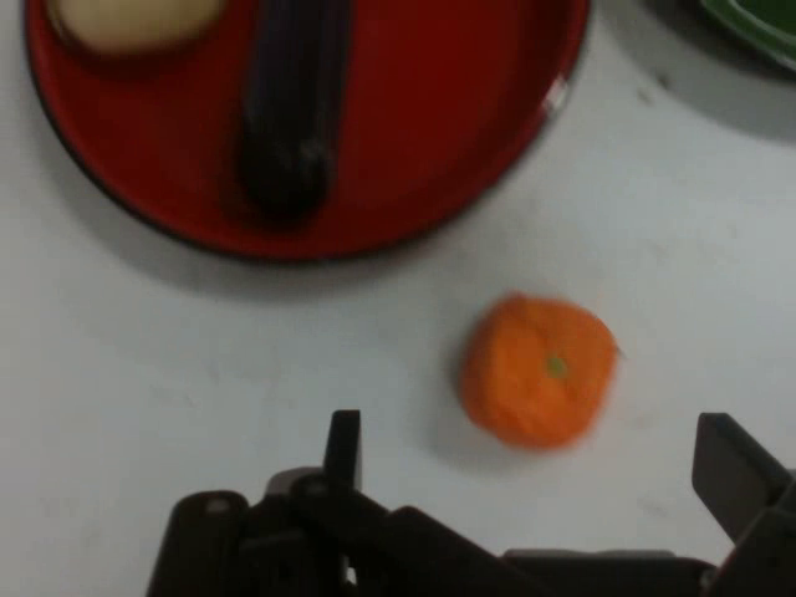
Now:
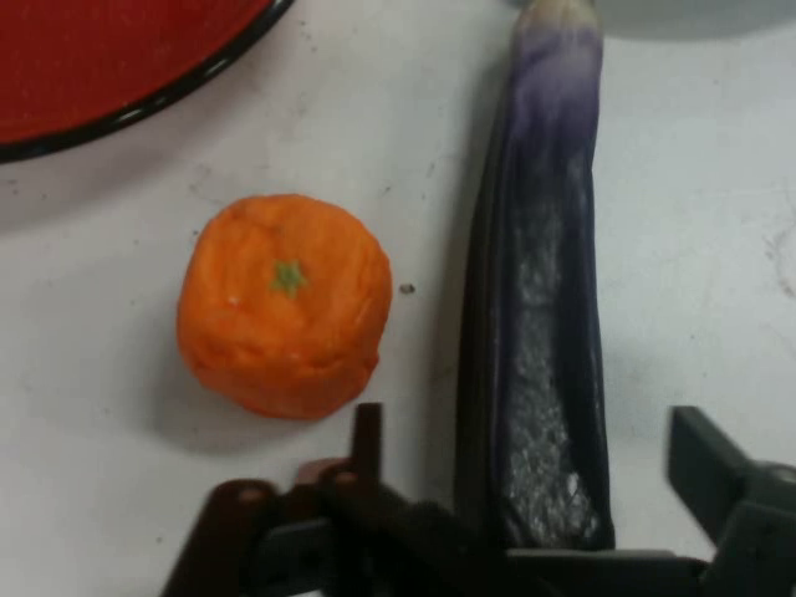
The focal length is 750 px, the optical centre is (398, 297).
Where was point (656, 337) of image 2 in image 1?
out of view
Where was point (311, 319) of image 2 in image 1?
[570, 397]
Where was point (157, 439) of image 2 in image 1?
[435, 458]
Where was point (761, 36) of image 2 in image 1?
out of view
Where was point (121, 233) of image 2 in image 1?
[401, 304]
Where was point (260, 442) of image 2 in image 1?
[508, 464]
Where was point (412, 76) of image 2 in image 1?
[620, 181]
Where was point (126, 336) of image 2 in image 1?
[409, 382]
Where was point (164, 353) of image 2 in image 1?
[437, 396]
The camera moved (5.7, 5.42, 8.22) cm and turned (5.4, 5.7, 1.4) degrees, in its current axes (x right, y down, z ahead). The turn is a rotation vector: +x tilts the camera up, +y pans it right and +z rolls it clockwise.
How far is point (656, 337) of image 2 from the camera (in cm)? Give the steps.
Same point in image 1: out of view, so can't triangulate
Estimated depth ~ 23.4 cm
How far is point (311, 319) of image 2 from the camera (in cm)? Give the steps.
Same point in image 1: (570, 397)
Lens distortion: small
Corrected for the turn = (570, 397) rotated by (-5.4, -5.7, -1.4) degrees = (498, 464)
Shift in x = 498 - 311 = 187 px
Pixels from centre = 498 - 398 = 100 px
Depth = (focal length * move right - pixels from centre * move ahead) / shift = (750 * 5.7 - 100 * 8.22) / 187 = (4275 - 822) / 187 = 3453 / 187 = 18.5 cm
